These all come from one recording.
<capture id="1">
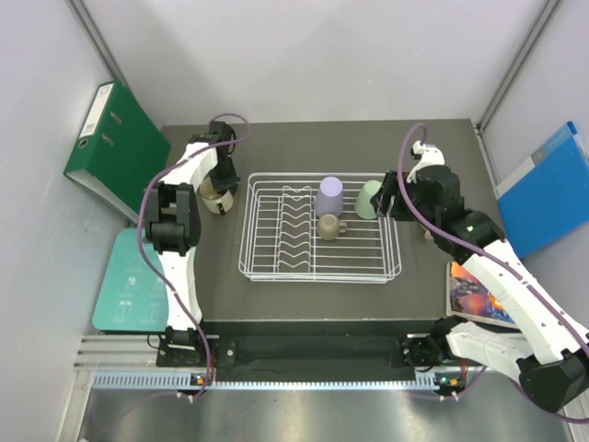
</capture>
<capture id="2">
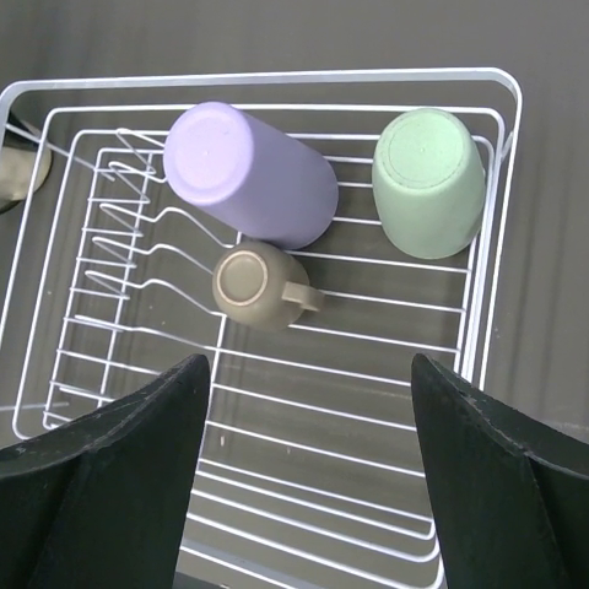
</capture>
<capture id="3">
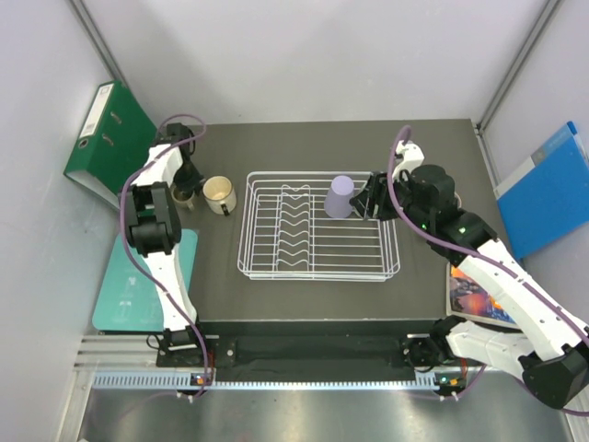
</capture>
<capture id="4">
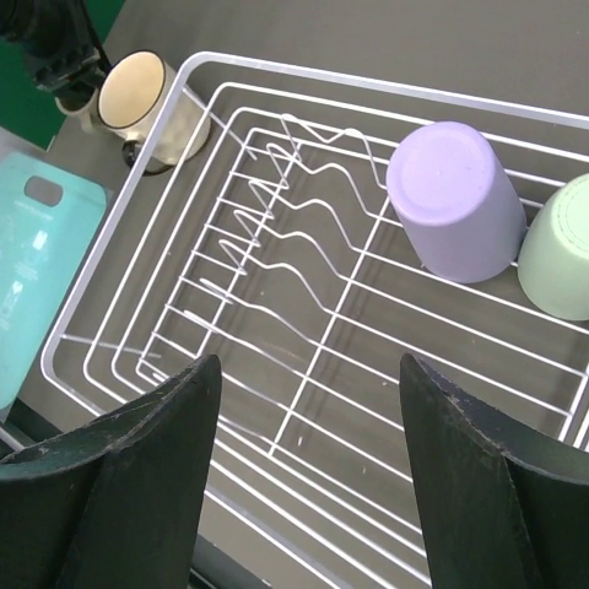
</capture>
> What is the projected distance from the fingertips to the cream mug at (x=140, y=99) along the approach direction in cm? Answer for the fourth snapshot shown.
Roughly 39.1 centimeters.
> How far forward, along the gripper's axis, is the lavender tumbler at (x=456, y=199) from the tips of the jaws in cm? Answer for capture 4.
Roughly 12.7 centimeters.
